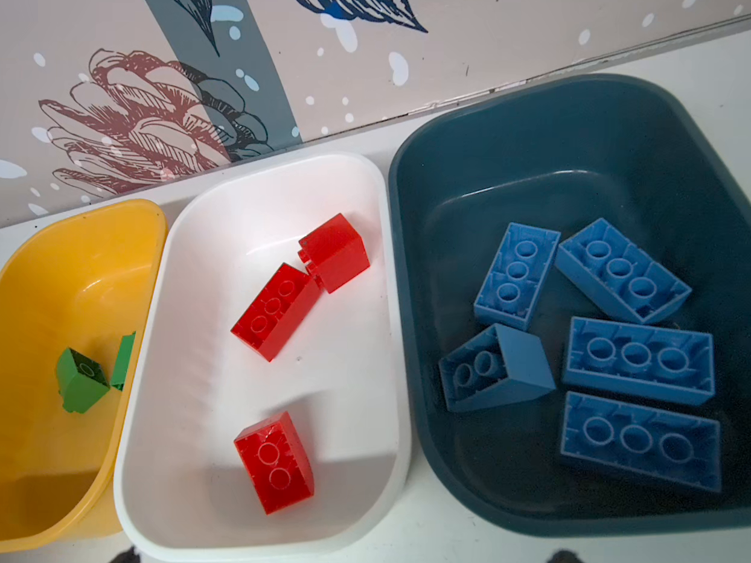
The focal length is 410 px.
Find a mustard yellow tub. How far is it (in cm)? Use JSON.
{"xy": [11, 482], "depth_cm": 31.3}
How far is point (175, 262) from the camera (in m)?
0.294
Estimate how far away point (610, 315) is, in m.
0.239
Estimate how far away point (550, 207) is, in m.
0.289
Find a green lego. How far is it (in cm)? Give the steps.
Pixel: (83, 386)
Edges: (72, 349), (89, 407)
Span in the image = sqrt((89 - 72)**2 + (407 - 349)**2) = 60 px
Physical span ~ 4.5 cm
Distance from the camera = focal length * physical span / span in the image = 410 * 4.5 / 60 = 30.8 cm
